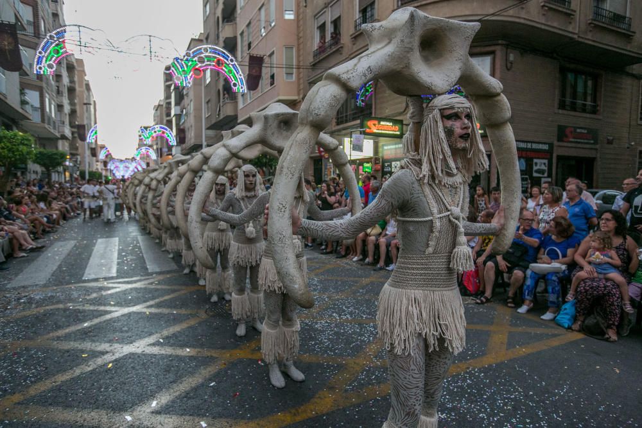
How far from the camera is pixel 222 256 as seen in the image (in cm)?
593

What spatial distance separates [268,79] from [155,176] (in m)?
13.5

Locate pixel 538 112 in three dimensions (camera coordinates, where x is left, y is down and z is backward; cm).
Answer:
(-754, -352, -1330)

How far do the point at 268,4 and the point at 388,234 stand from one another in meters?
18.9

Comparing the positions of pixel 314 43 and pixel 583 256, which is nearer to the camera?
pixel 583 256

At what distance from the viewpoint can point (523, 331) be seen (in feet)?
15.5

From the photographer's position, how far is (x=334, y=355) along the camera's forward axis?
13.2 ft

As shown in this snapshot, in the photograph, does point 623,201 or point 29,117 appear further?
point 29,117

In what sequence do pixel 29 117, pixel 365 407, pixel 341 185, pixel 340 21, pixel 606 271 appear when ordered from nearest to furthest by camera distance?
pixel 365 407 → pixel 606 271 → pixel 341 185 → pixel 340 21 → pixel 29 117

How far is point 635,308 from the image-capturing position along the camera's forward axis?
16.0 feet

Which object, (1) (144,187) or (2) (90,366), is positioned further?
(1) (144,187)

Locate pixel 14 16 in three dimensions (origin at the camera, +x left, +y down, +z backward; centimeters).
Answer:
(1676, -1081, -2095)

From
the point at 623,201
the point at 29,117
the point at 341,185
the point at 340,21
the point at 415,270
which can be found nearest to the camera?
the point at 415,270

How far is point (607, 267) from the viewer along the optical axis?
478cm

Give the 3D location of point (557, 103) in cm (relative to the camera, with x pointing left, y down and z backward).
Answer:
(-847, -395, -1371)

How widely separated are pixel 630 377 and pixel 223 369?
3.84 metres

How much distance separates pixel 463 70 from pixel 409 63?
15.6 inches

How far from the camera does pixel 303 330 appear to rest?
15.5 ft

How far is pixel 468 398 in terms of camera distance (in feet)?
10.4

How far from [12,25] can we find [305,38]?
13.1 metres

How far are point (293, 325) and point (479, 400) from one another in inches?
66.4

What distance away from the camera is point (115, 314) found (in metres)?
5.35

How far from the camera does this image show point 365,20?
1585 cm
